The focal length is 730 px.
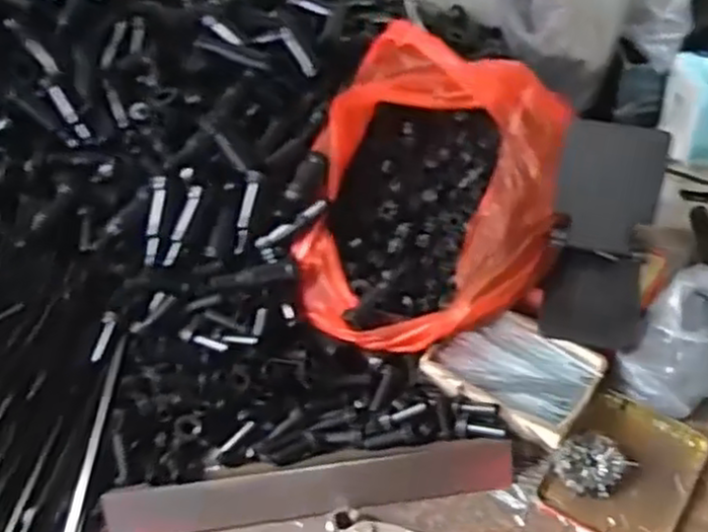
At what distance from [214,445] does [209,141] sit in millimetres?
248

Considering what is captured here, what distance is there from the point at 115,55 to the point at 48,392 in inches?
13.90

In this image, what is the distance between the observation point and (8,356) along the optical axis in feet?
1.85

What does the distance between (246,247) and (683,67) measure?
46.0cm

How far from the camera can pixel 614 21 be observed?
0.73 metres

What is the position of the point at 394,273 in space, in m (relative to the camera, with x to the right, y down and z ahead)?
(0.037, 0.009, 0.600)

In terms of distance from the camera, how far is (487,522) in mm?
502

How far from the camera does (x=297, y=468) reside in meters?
0.53

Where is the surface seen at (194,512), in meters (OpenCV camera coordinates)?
(-0.109, 0.178, 0.529)

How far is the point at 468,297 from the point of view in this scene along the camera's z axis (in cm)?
54.6

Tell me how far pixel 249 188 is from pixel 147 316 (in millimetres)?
127

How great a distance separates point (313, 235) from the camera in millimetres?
614

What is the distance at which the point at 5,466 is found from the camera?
52.6cm

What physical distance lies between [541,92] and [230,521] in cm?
40.5

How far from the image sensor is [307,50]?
0.72 metres

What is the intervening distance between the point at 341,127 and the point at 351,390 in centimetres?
21.8

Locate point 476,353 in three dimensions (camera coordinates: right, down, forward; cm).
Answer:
(10.1, 7.2, 57.6)

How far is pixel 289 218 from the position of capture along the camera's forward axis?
2.017 feet
